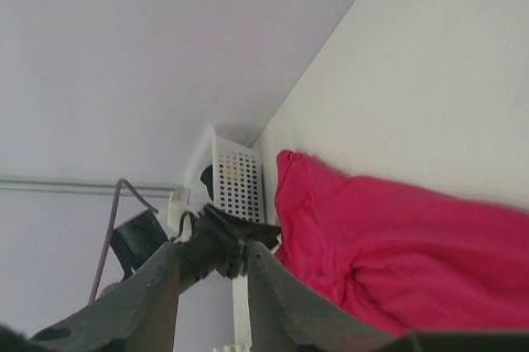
Question: How far must I push the gripper forward so the fingertips line up with the magenta cloth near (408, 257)?
(A) 31 cm
(B) 51 cm
(C) 12 cm
(D) 19 cm
Answer: C

Question: Do we move right or left to line up with the magenta cloth?
(A) left
(B) right
Answer: B

